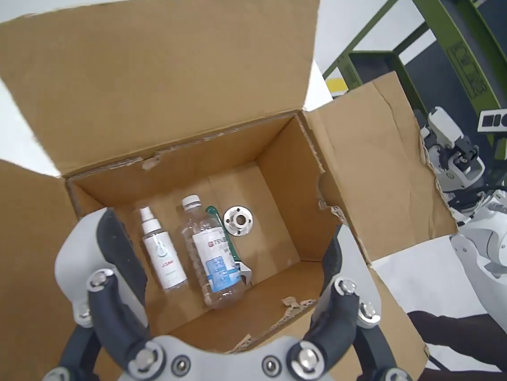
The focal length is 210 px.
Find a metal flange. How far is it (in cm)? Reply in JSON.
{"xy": [239, 219], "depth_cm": 40.1}
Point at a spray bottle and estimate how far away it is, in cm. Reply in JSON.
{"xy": [159, 257], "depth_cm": 32.3}
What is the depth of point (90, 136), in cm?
19.7
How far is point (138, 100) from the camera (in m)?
0.198
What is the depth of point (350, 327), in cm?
7.0
